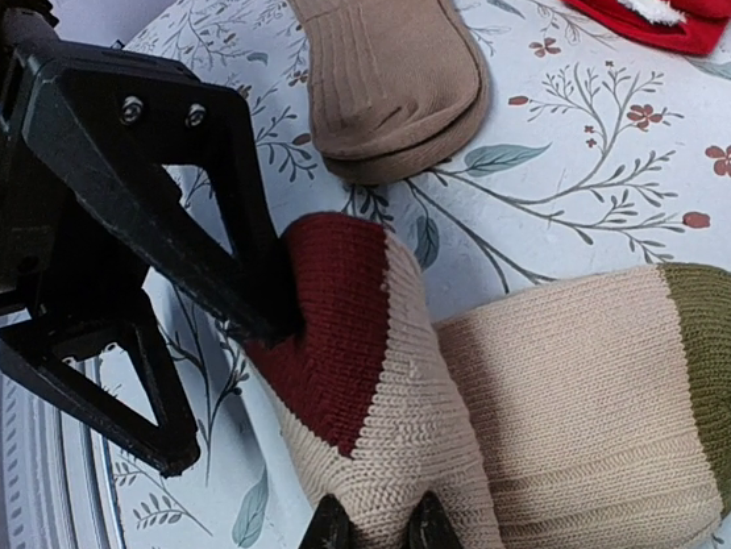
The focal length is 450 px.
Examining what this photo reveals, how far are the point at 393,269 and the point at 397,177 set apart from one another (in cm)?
7.7

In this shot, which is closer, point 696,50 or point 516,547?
point 516,547

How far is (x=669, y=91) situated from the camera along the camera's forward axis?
0.439ft

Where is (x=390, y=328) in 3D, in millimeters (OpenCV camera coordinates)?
(5, 11, 91)

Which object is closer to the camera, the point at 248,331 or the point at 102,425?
the point at 248,331

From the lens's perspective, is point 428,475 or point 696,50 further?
point 696,50

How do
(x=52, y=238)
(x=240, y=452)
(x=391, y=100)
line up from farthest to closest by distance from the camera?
(x=391, y=100) → (x=240, y=452) → (x=52, y=238)

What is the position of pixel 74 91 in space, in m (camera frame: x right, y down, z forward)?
(-0.062, -0.039, 0.076)

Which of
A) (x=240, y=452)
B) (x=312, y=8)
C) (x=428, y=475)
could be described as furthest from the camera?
(x=312, y=8)

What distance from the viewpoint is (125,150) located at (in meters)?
0.082

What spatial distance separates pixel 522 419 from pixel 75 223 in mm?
139

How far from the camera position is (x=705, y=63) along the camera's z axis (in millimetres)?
131

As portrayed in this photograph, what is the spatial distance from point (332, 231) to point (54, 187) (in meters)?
0.080

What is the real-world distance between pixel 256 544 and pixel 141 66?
0.491ft

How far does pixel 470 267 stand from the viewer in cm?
14.1

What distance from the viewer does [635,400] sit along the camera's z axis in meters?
0.086

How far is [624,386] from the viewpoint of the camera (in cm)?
8.8

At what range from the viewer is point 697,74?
0.131 metres

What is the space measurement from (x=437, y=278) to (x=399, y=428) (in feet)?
0.227

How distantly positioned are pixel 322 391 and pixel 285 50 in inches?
9.44

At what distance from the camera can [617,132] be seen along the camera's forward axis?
13.8 centimetres

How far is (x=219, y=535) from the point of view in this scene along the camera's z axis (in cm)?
13.6

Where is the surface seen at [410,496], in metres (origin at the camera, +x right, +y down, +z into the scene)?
(0.008, 0.042, 0.078)
